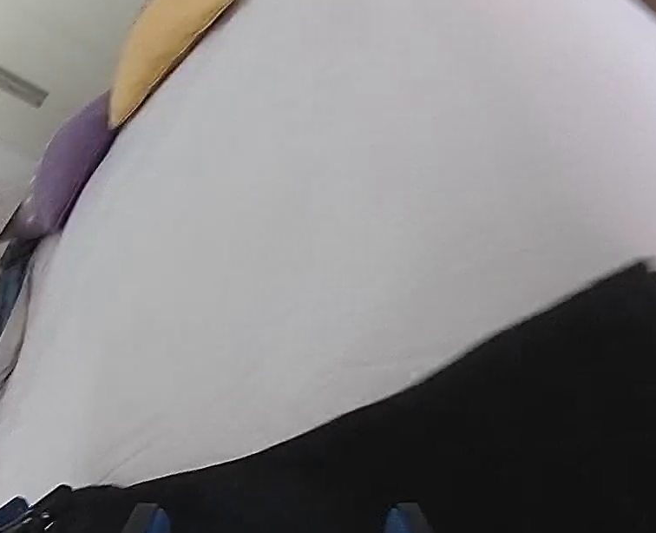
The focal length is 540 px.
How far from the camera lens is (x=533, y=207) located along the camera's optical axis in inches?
10.90

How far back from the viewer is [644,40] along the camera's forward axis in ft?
0.900

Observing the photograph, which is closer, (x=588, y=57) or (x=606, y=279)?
(x=606, y=279)

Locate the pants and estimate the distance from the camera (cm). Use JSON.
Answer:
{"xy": [489, 470], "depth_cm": 20.1}

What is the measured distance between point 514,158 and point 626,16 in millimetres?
142

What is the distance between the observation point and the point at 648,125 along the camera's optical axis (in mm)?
246

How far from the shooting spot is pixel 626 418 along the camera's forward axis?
6.91 inches

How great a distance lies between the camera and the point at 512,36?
363mm

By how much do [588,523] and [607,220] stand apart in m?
0.145

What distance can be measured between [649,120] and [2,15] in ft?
8.269

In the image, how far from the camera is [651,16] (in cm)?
27.8

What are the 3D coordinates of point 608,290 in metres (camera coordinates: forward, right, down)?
(0.210, 0.122, 0.005)

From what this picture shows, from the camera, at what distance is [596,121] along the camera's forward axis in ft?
0.895

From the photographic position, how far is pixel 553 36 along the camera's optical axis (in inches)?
13.16

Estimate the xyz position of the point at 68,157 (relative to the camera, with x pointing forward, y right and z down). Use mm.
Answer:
(1066, -554, -259)

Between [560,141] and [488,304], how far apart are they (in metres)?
0.109
